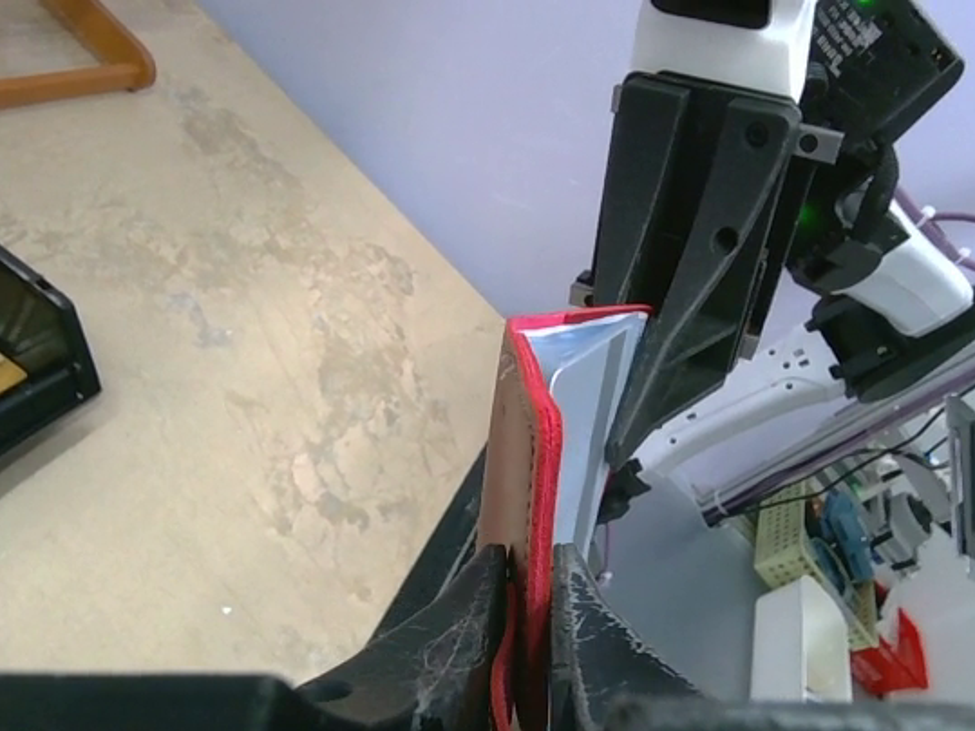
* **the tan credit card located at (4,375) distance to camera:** 43.1 centimeters.
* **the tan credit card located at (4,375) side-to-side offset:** Left by 34.1 centimeters.
